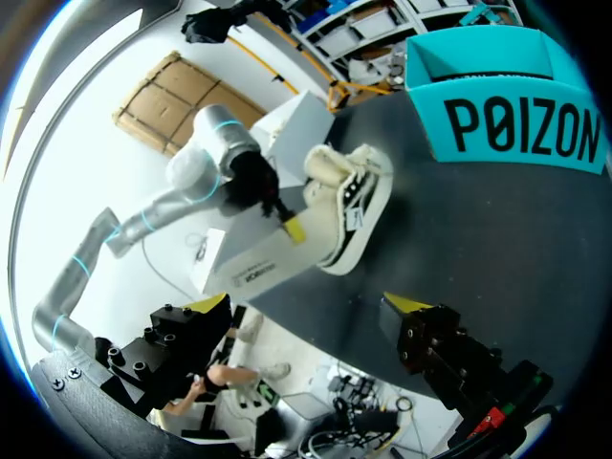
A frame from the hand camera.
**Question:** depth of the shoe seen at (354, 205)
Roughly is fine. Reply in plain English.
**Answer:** The estimated depth of the shoe seen at (354, 205) from the camera is 31 cm.

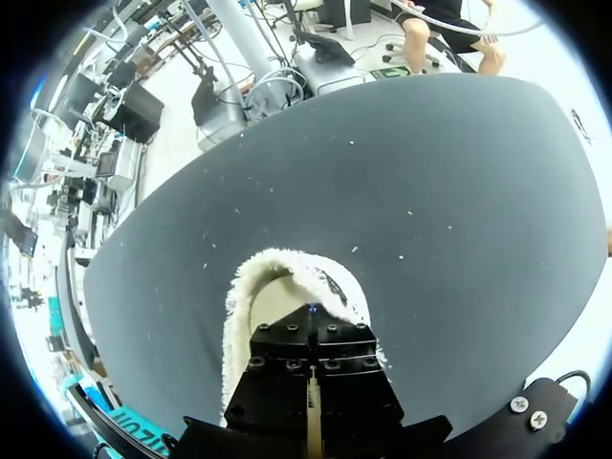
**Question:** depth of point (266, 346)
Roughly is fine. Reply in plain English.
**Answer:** The estimated depth of point (266, 346) from the camera is 7 cm.

